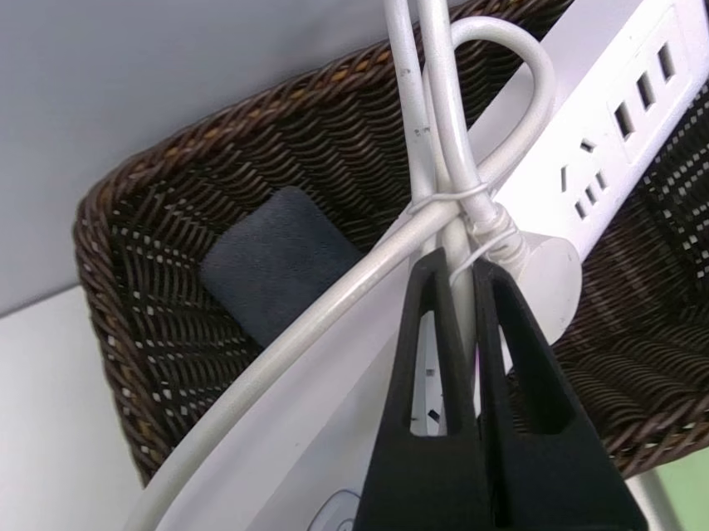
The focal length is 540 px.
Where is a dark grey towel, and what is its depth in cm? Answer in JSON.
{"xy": [281, 255], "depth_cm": 25.1}
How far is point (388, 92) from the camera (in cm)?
24.3
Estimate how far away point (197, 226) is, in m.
0.269
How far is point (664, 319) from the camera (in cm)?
28.7
